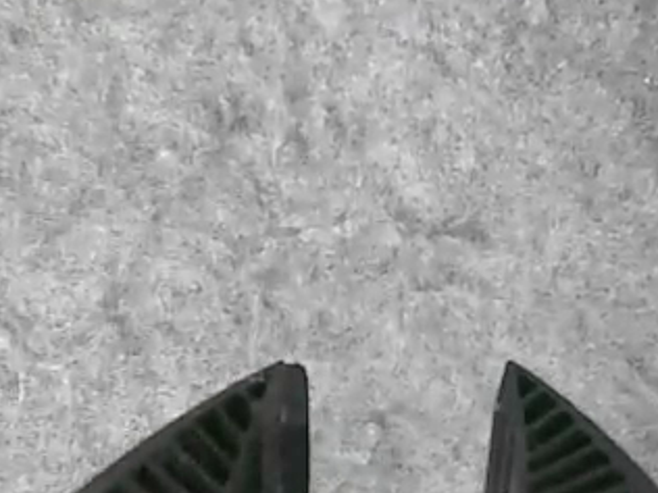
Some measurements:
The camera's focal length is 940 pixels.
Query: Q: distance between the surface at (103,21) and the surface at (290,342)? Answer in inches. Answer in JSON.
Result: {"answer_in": 3.7}
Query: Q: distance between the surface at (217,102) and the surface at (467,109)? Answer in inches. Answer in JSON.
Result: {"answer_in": 2.5}
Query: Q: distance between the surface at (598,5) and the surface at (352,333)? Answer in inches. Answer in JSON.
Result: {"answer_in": 4.2}
